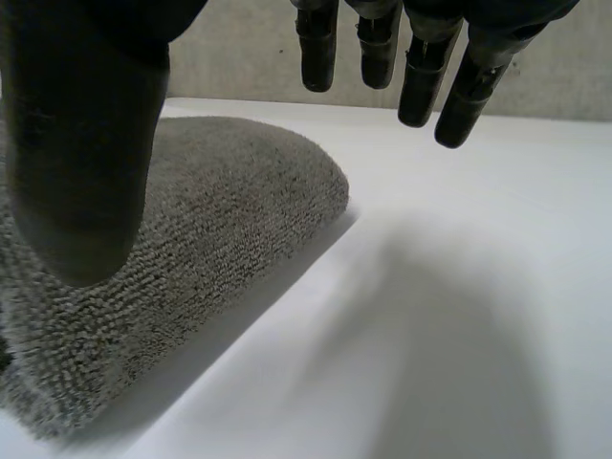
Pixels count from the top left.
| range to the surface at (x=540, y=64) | 550 millimeters. |
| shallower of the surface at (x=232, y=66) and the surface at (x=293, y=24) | The surface at (x=293, y=24). |
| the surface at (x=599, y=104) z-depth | 535 millimeters. |
